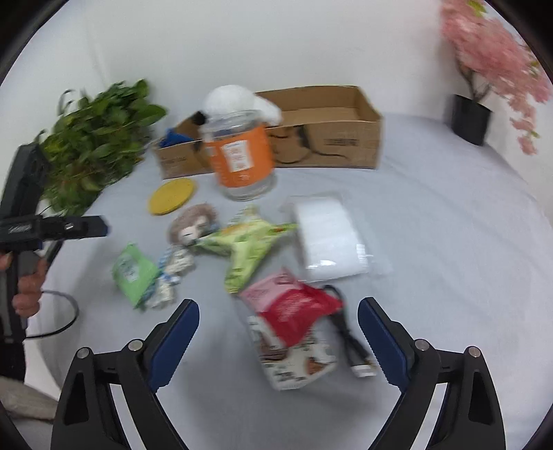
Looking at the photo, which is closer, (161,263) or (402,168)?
(161,263)

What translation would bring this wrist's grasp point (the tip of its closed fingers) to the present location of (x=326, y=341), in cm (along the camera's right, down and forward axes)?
(3.8, 4.6, 2.8)

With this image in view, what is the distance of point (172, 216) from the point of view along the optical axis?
0.31 metres

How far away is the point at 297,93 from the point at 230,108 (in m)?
0.23

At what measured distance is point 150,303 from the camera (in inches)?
7.66

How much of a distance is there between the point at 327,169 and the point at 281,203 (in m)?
0.10

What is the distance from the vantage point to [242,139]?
0.741 ft

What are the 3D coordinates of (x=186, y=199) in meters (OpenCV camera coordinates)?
(-0.147, -0.065, 0.315)

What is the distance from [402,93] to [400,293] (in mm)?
573

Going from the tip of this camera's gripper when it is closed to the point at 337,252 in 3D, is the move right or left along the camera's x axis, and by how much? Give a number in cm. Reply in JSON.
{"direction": "right", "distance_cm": 5.1}

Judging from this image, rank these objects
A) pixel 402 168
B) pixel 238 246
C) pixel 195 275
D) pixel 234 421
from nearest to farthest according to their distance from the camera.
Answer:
pixel 234 421, pixel 238 246, pixel 195 275, pixel 402 168

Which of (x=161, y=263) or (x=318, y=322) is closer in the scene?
(x=318, y=322)

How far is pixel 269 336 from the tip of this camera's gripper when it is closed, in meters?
0.04

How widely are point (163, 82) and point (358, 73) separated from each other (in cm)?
63.2

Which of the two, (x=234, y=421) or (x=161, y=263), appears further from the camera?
(x=161, y=263)

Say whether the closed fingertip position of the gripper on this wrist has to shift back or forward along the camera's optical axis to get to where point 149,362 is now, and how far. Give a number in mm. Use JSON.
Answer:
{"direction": "back", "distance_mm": 72}

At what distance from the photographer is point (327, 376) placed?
0.14 m

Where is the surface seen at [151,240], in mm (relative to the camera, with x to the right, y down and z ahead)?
(-189, 1, 279)

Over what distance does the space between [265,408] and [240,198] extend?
0.26 meters

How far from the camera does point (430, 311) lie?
0.494 ft

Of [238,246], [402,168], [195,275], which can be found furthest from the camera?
[402,168]

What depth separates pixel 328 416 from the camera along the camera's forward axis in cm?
11.6

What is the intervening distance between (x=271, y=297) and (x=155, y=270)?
135mm

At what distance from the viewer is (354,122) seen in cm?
25.1

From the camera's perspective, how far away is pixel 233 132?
21.8 centimetres

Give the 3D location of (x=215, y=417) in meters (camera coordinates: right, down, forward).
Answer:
(-0.051, 0.146, 0.124)

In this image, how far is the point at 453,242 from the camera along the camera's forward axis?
187 mm
